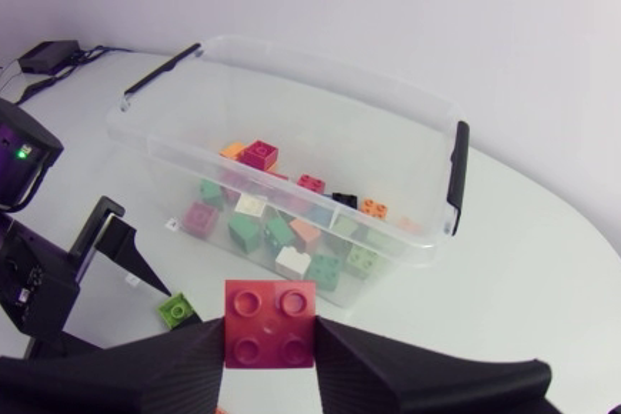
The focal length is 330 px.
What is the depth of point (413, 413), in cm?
4.0
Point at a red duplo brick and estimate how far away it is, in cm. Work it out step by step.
Position in the image: (270, 321)
Edge pixels: (269, 280), (269, 369)
Span in the image = 369 − 280 = 89 px
True span ≈ 3.1 cm
Depth = focal length × true span / span in the image = 330 × 3.1 / 89 = 11.5 cm
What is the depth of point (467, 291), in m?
0.34
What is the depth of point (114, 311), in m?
0.33
